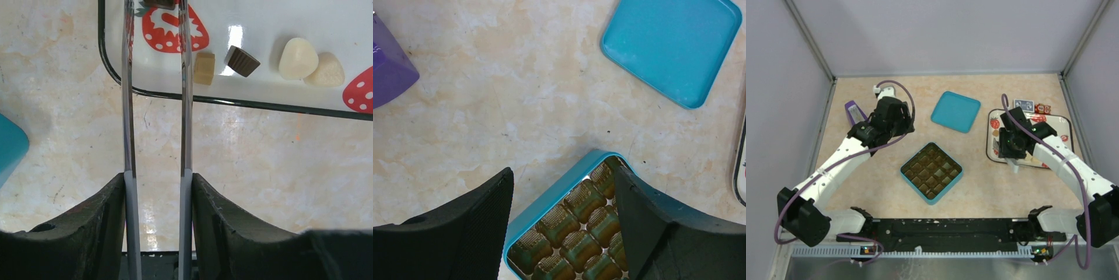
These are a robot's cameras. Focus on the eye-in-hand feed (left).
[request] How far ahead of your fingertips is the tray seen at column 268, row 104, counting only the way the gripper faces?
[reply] 9.4 cm
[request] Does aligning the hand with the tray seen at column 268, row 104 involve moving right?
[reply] Yes
